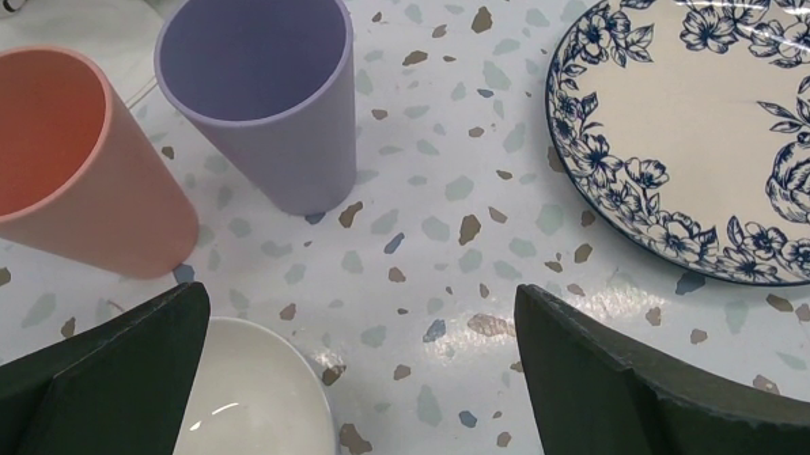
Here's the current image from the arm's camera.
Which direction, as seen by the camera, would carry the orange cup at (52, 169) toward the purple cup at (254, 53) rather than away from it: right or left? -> right
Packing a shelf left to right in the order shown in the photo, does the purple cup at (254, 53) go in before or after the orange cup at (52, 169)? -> after
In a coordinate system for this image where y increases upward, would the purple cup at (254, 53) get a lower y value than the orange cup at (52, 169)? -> no
